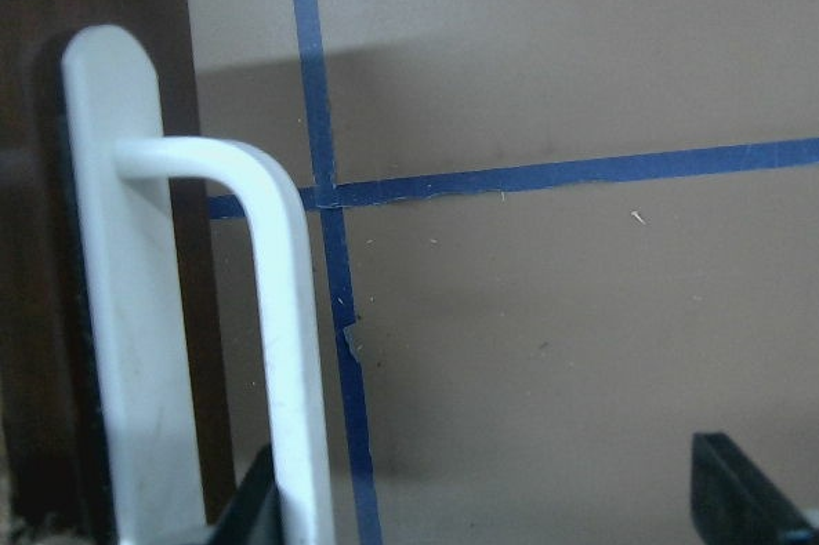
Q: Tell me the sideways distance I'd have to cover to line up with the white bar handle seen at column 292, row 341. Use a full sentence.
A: To be in line with the white bar handle seen at column 292, row 341, the fingertips should slide 4.1 cm left.
